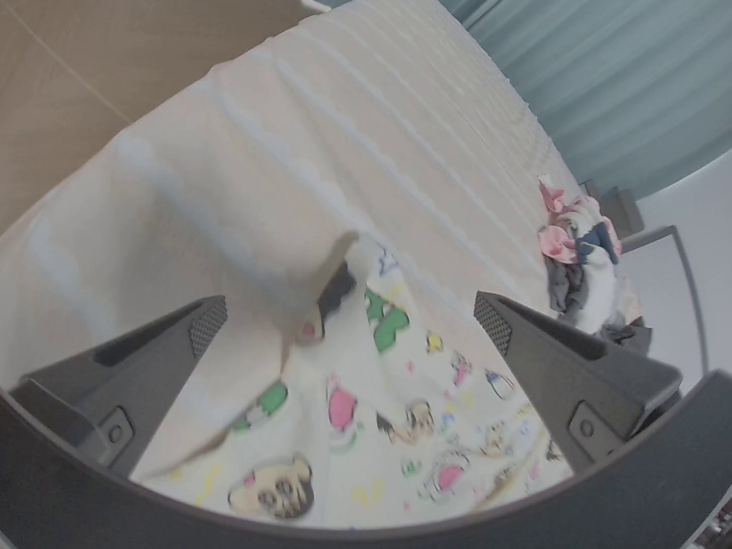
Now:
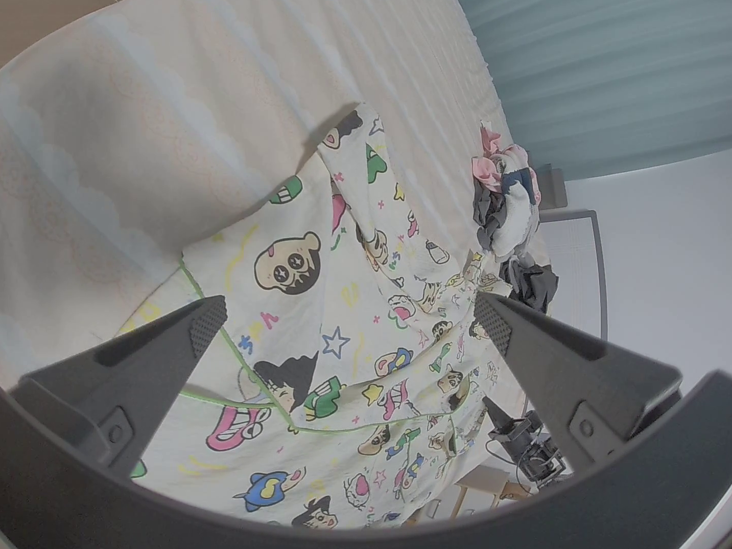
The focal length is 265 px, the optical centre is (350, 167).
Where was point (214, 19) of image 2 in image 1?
[156, 200]
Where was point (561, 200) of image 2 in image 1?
[636, 224]
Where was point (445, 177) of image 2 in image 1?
[509, 280]
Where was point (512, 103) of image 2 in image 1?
[562, 135]
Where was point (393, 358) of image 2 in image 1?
hidden
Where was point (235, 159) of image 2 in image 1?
[204, 392]
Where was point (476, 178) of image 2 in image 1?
[547, 256]
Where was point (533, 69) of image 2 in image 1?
[575, 94]
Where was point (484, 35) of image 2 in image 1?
[515, 72]
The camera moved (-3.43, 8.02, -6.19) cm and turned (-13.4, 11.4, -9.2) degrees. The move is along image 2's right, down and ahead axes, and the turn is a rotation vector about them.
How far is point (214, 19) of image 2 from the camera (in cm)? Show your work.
Match in image 1: (156, 200)
Lens distortion: too large to triangulate
Estimated depth ≈ 16.8 cm
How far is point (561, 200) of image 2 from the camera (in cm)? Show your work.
Match in image 1: (636, 224)
Lens distortion: too large to triangulate
Estimated depth ≈ 161.2 cm
